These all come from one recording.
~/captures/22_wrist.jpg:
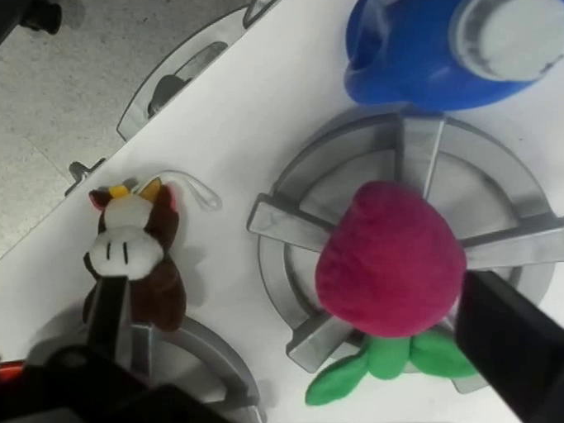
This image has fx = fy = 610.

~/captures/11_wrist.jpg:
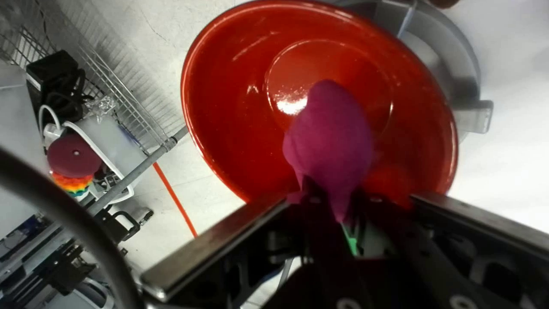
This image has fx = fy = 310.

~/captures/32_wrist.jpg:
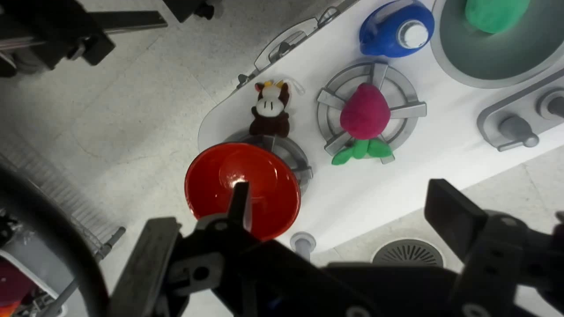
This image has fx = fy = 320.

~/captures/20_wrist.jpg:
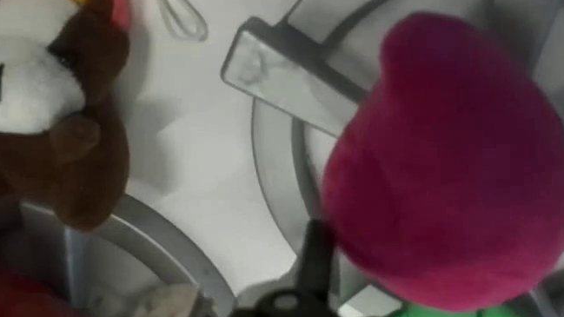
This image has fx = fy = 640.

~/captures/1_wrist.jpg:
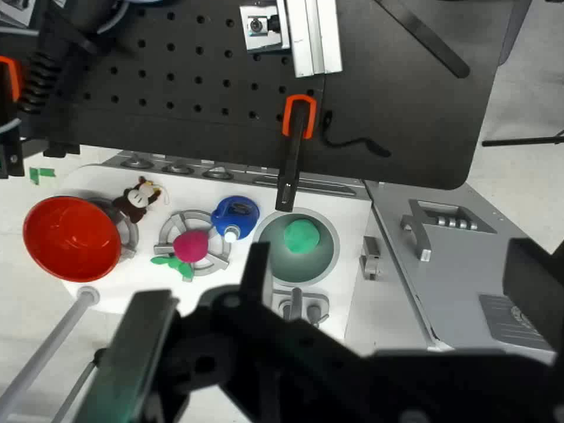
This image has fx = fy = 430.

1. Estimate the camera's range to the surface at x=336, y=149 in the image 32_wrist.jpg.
~18 inches
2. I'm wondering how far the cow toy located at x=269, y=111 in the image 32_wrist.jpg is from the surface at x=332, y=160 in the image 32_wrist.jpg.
~4 inches
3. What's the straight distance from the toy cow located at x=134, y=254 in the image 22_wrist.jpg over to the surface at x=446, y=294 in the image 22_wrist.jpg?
~5 inches
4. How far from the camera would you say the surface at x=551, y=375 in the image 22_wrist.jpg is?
~5 inches
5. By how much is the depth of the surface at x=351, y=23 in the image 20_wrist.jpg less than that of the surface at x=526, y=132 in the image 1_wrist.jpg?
42 inches
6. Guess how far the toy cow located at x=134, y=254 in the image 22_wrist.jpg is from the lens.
~11 inches
